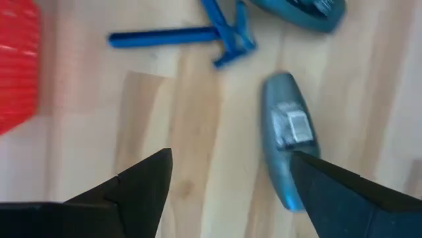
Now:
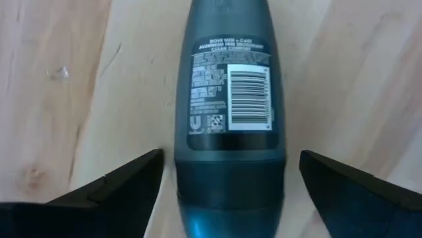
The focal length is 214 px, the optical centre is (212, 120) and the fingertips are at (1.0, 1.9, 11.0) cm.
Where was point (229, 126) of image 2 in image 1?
[295, 139]
